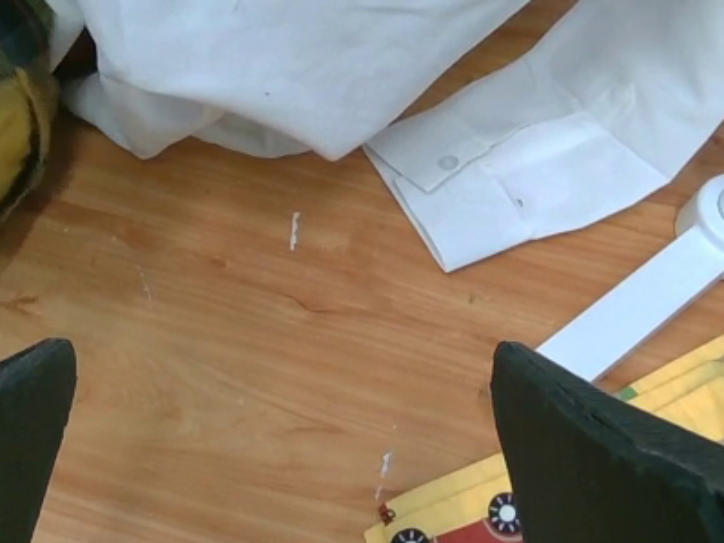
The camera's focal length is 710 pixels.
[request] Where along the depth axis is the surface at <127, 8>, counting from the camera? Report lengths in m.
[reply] 0.274 meters.
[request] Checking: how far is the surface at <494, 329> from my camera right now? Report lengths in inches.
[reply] 15.2 inches.
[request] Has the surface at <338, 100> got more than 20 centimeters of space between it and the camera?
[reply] Yes.
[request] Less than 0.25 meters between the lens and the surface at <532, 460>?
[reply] Yes.
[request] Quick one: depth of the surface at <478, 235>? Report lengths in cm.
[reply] 41.0 centimeters.
